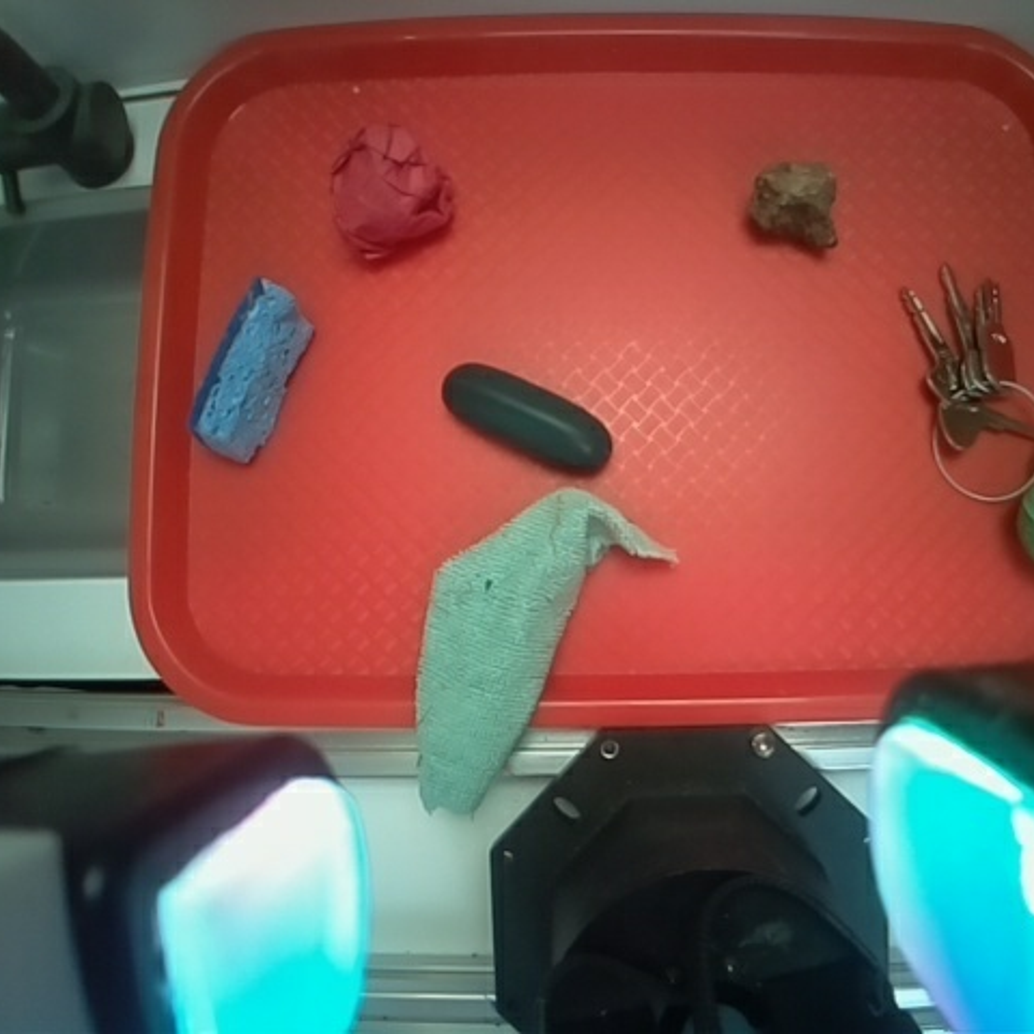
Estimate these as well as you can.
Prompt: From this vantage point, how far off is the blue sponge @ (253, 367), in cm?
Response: 27.0 cm

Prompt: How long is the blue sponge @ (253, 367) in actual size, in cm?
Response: 6.9 cm

